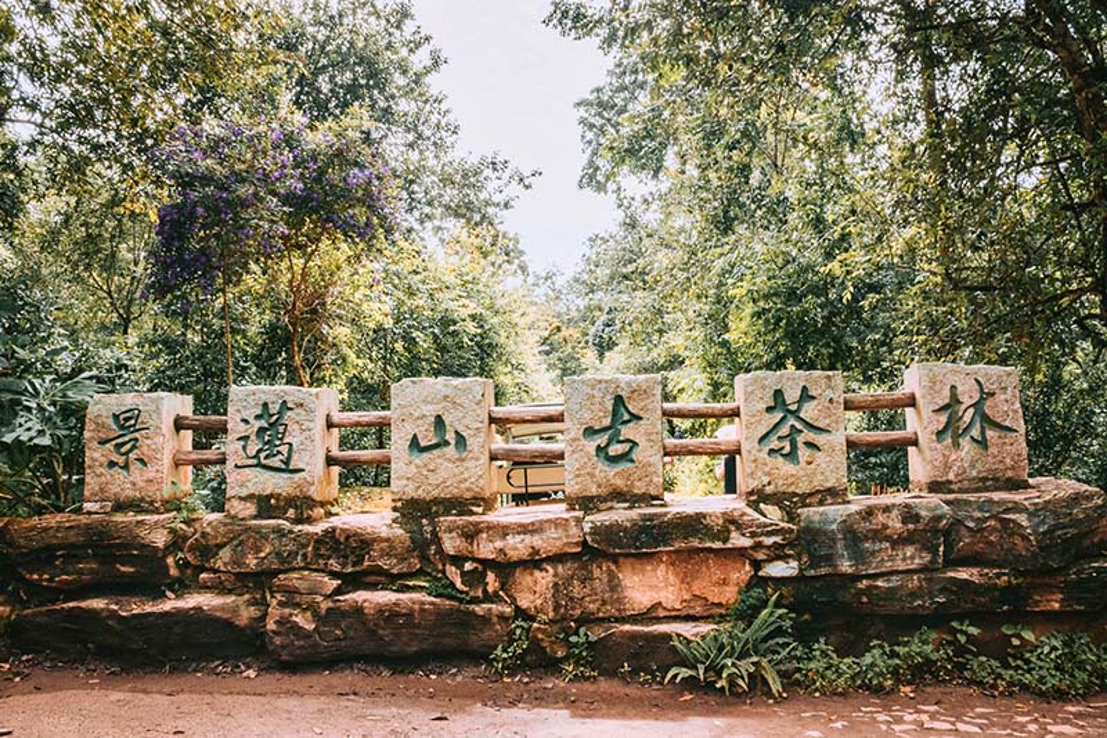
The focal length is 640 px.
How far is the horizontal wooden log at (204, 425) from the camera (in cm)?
466.2
